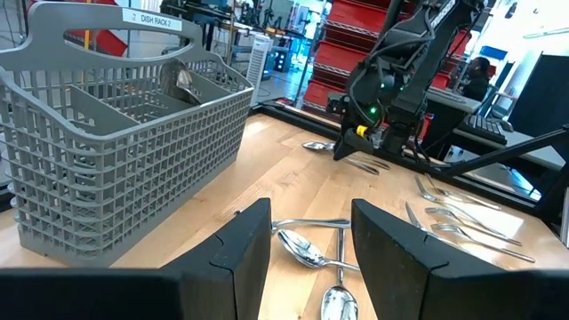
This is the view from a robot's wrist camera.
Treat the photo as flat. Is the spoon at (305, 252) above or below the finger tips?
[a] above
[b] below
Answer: b
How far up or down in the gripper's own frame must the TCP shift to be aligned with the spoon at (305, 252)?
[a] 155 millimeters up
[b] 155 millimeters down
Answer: b
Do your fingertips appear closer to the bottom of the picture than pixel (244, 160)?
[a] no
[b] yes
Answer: b
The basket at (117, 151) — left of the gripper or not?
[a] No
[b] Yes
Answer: b
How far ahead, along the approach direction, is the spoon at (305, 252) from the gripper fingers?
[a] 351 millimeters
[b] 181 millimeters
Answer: b
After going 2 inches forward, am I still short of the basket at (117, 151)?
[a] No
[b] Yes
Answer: b
